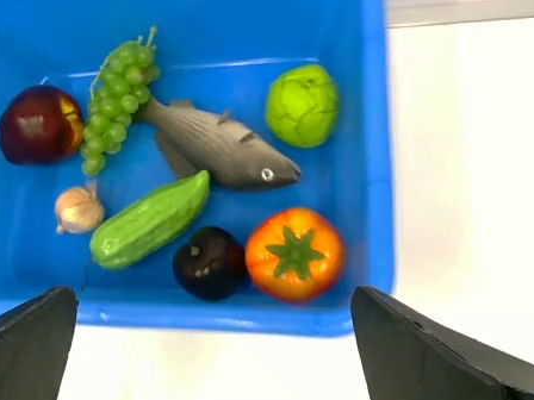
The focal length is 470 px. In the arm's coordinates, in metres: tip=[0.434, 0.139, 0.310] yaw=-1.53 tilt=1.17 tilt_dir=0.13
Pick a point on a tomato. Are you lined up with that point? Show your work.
Tomato: pixel (297, 250)
Spot straight below the gripper: (262, 332)
Gap right in the picture ≈ 0.024 m
Gap up in the picture ≈ 0.066 m
Picture right, in the arm's axes = (cos(yaw), sin(yaw)) = (cos(-1.53), sin(-1.53)) = (0.041, -0.999)
Picture up, in the arm's axes = (-sin(yaw), cos(yaw)) = (0.999, 0.041)
Move = gap right · picture right + gap up · picture up = 0.024 · (0.041, -0.999) + 0.066 · (0.999, 0.041) = (0.067, -0.021) m
New position = tip + move = (0.434, 0.139) + (0.067, -0.021) = (0.501, 0.118) m
Length of the move = √(0.067² + (-0.021)²) = 0.070 m
Lined up (within 0.02 m)? 0.070 ≥ 0.02, so no
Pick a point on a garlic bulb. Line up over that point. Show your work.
Garlic bulb: pixel (79, 212)
Spot straight below the gripper: (262, 332)
Gap right in the picture ≈ -0.176 m
Gap up in the picture ≈ 0.116 m
Picture right, in the arm's axes = (cos(yaw), sin(yaw)) = (cos(-1.53), sin(-1.53)) = (0.041, -0.999)
Picture up, in the arm's axes = (-sin(yaw), cos(yaw)) = (0.999, 0.041)
Move = gap right · picture right + gap up · picture up = -0.176 · (0.041, -0.999) + 0.116 · (0.999, 0.041) = (0.109, 0.181) m
New position = tip + move = (0.434, 0.139) + (0.109, 0.181) = (0.543, 0.320) m
Length of the move = √(0.109² + 0.181²) = 0.211 m
Lined up before the move (within 0.02 m)? 0.211 ≥ 0.02, so no
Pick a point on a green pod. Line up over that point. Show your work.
Green pod: pixel (156, 218)
Spot straight below the gripper: (262, 332)
Gap right in the picture ≈ -0.099 m
Gap up in the picture ≈ 0.105 m
Picture right, in the arm's axes = (cos(yaw), sin(yaw)) = (cos(-1.53), sin(-1.53)) = (0.041, -0.999)
Picture up, in the arm's axes = (-sin(yaw), cos(yaw)) = (0.999, 0.041)
Move = gap right · picture right + gap up · picture up = -0.099 · (0.041, -0.999) + 0.105 · (0.999, 0.041) = (0.101, 0.103) m
New position = tip + move = (0.434, 0.139) + (0.101, 0.103) = (0.535, 0.242) m
Length of the move = √(0.101² + 0.103²) = 0.144 m
Lined up before the move (within 0.02 m)? 0.144 ≥ 0.02, so no
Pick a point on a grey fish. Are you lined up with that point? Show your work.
Grey fish: pixel (196, 141)
Spot straight below the gripper: (262, 332)
Gap right in the picture ≈ -0.066 m
Gap up in the picture ≈ 0.181 m
Picture right, in the arm's axes = (cos(yaw), sin(yaw)) = (cos(-1.53), sin(-1.53)) = (0.041, -0.999)
Picture up, in the arm's axes = (-sin(yaw), cos(yaw)) = (0.999, 0.041)
Move = gap right · picture right + gap up · picture up = -0.066 · (0.041, -0.999) + 0.181 · (0.999, 0.041) = (0.178, 0.073) m
New position = tip + move = (0.434, 0.139) + (0.178, 0.073) = (0.612, 0.212) m
Length of the move = √(0.178² + 0.073²) = 0.192 m
Lined up (within 0.02 m)? 0.192 ≥ 0.02, so no
